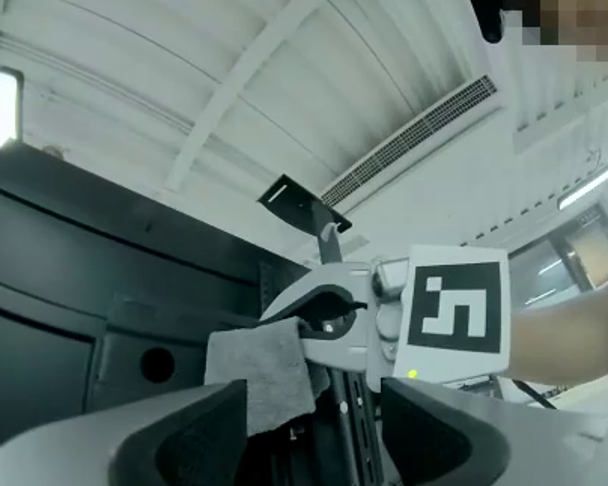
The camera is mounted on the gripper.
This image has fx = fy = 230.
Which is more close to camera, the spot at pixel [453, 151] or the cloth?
The cloth
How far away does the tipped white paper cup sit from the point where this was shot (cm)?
I don't see the tipped white paper cup anywhere in the frame.
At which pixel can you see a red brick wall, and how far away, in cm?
The camera can't see the red brick wall from here.
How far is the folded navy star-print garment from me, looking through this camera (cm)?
I don't see a folded navy star-print garment.
